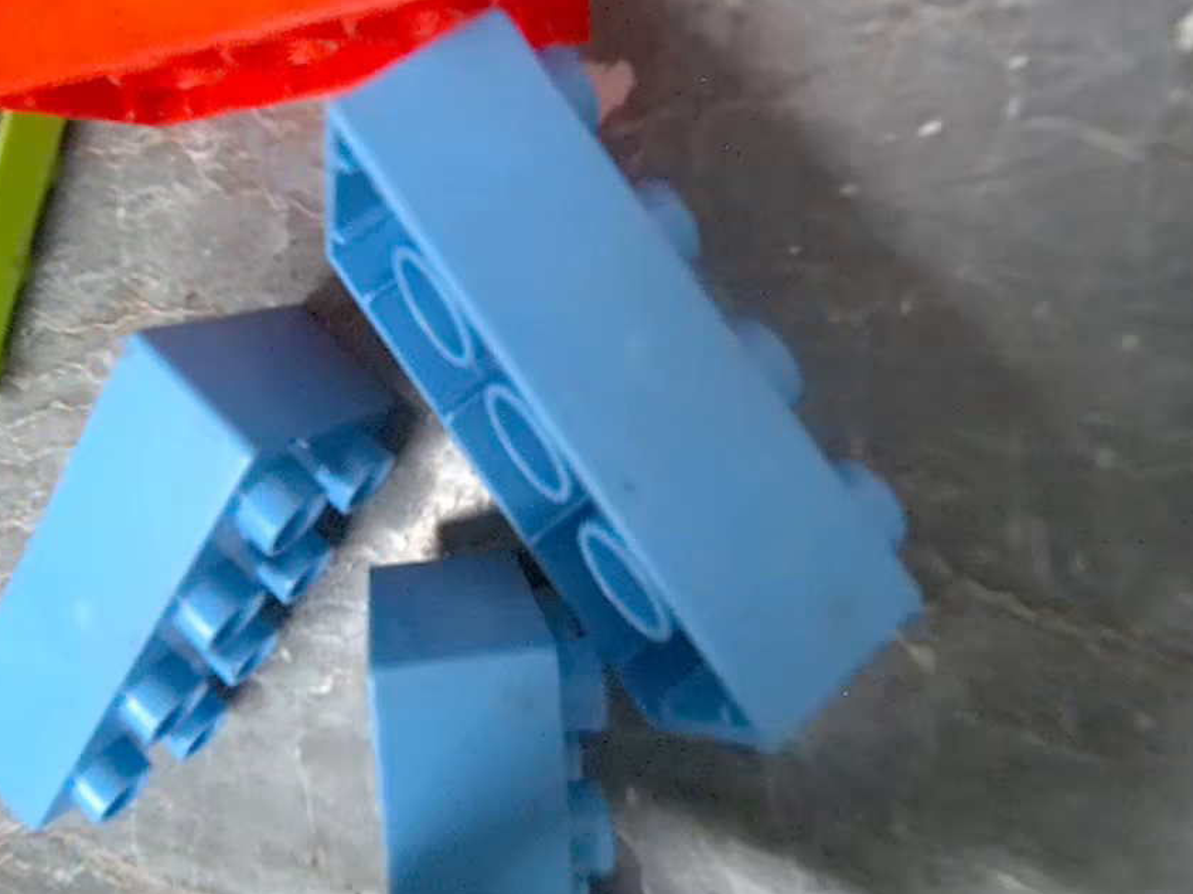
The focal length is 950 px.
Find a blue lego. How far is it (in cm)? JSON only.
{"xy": [177, 546], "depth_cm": 10.5}
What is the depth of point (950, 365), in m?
0.101
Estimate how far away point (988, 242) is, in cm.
9.7
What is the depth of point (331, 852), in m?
0.144
